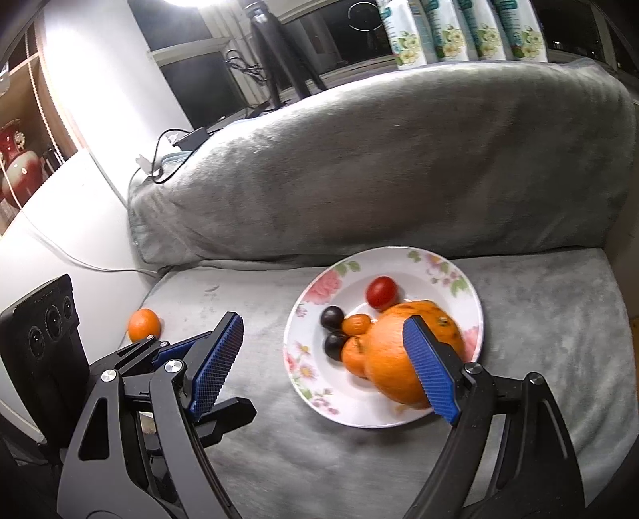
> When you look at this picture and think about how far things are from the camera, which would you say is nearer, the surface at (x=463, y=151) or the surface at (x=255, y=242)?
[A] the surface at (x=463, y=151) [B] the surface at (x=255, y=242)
[A] the surface at (x=463, y=151)
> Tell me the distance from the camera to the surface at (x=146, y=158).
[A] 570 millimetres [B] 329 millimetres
[B] 329 millimetres
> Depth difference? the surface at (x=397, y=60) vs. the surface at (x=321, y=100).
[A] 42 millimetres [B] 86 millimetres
[B] 86 millimetres
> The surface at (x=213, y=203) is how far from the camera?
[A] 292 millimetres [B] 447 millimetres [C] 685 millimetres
[A] 292 millimetres
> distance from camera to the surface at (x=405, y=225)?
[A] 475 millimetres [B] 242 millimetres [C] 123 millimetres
[B] 242 millimetres
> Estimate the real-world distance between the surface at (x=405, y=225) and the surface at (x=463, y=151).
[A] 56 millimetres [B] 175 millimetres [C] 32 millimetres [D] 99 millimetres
[D] 99 millimetres
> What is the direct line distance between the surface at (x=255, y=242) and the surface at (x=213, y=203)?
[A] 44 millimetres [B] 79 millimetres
[B] 79 millimetres
